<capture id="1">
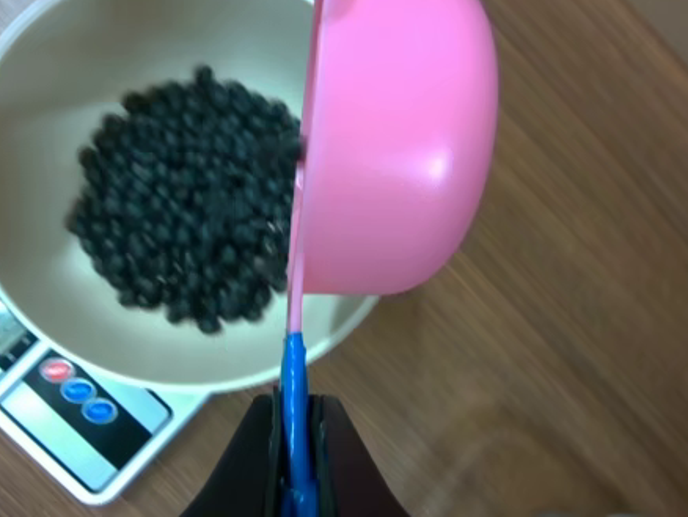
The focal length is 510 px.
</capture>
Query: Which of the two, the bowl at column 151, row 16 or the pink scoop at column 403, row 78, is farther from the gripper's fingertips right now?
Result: The bowl
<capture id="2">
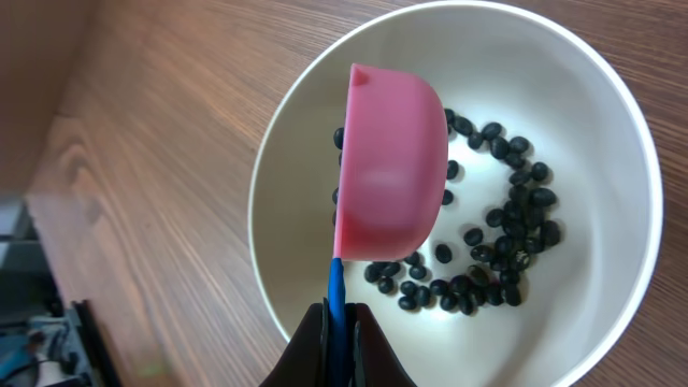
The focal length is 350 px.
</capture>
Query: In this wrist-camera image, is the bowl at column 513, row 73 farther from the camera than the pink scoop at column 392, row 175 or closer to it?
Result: Farther
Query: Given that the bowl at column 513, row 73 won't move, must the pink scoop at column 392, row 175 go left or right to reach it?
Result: Right
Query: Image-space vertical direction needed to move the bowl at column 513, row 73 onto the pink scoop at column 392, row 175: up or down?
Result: Down
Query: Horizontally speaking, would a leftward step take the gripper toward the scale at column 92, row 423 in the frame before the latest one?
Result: Yes
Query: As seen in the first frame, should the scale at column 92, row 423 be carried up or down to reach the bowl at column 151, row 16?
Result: Up
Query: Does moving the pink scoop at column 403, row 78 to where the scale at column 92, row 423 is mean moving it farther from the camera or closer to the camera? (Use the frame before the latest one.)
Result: Farther
